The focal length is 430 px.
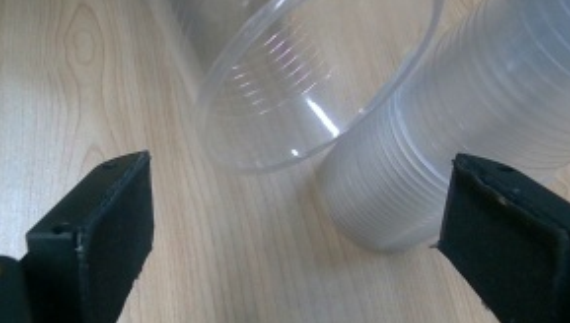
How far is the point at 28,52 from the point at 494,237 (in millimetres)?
251

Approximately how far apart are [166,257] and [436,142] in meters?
0.136

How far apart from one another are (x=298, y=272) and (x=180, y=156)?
8.9cm

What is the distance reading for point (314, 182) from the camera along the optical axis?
0.246 meters

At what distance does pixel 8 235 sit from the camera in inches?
7.65

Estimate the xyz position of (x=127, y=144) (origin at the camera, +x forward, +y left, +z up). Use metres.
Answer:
(0.227, 0.086, 0.009)

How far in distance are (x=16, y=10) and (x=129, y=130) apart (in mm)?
104

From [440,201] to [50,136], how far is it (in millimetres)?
192

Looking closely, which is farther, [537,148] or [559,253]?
[537,148]

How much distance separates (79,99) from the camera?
230 mm

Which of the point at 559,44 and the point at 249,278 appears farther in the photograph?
the point at 249,278

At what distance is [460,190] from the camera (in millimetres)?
96

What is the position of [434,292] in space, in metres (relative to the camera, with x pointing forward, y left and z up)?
(0.238, -0.081, -0.071)

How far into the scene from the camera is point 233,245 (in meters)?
0.220

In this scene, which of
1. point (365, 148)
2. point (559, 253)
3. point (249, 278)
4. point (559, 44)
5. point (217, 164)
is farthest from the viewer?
point (217, 164)

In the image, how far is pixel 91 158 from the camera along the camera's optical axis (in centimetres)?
21.9

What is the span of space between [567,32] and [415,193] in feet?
0.260

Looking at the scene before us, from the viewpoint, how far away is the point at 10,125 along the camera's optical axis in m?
0.215

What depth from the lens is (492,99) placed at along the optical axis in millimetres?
132

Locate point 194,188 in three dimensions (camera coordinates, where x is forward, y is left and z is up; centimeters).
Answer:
(22.7, 4.9, -1.4)

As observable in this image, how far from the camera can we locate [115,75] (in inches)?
9.50

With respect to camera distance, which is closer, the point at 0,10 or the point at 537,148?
the point at 537,148

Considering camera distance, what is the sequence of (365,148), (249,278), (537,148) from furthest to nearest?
(249,278)
(365,148)
(537,148)
